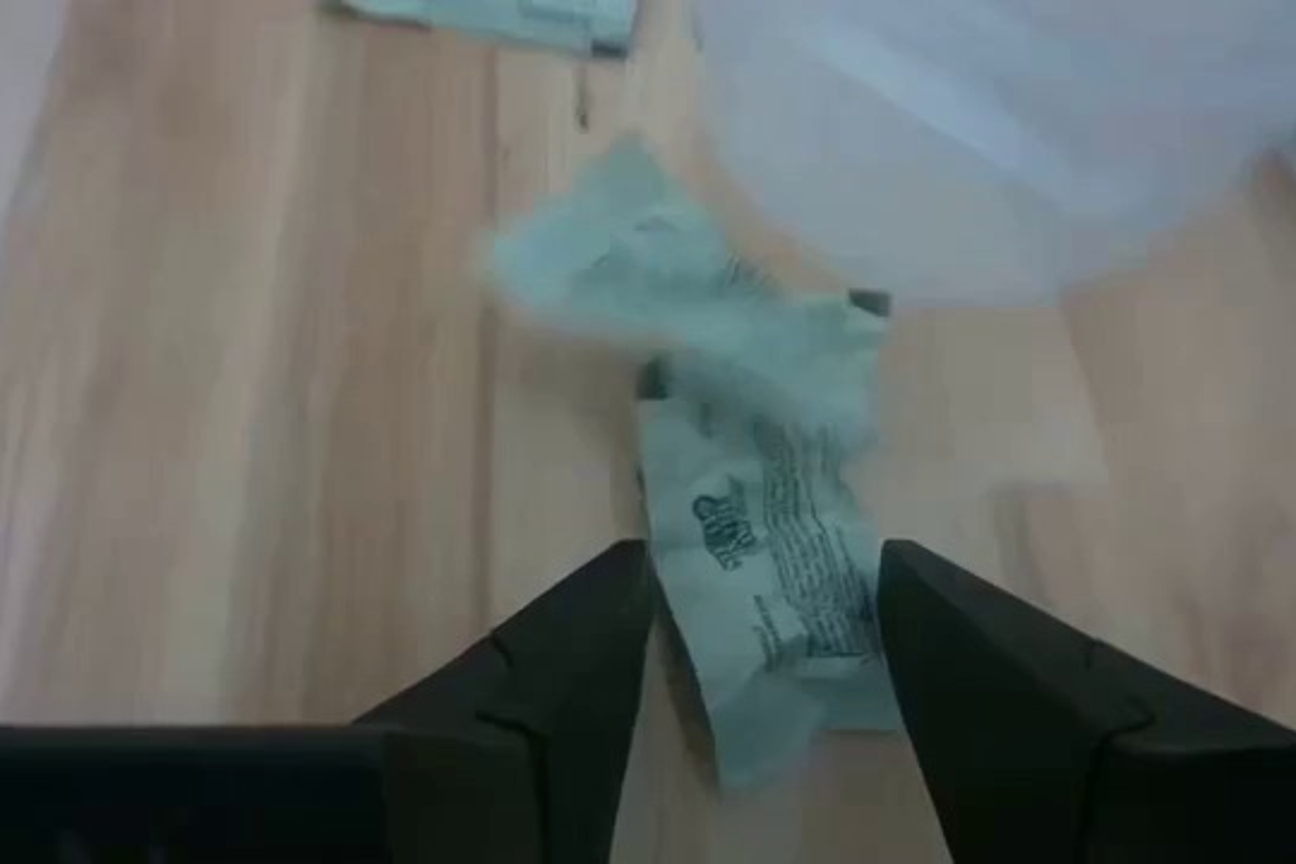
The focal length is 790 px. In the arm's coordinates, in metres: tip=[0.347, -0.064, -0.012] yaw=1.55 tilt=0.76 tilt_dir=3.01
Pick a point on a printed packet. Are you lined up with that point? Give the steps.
Printed packet: pixel (776, 589)
Spot straight below the gripper: (760, 572)
Gap right in the picture ~ 0.002 m
Gap up in the picture ~ -0.003 m
Picture right, in the arm's axes = (cos(yaw), sin(yaw)) = (cos(1.55), sin(1.55)) = (0.021, 1.000)
Picture up, in the arm's axes = (-sin(yaw), cos(yaw)) = (-1.000, 0.021)
Move = gap right * picture right + gap up * picture up = 0.002 * (0.021, 1.000) + (-0.003) * (-1.000, 0.021) = (0.003, 0.002) m
Target = tip + move = (0.347, -0.064) + (0.003, 0.002) = (0.350, -0.062) m
Distance to move = sqrt(0.003**2 + 0.002**2) = 0.004 m
Lined up (within 0.02 m)? 0.004 < 0.02, so yes
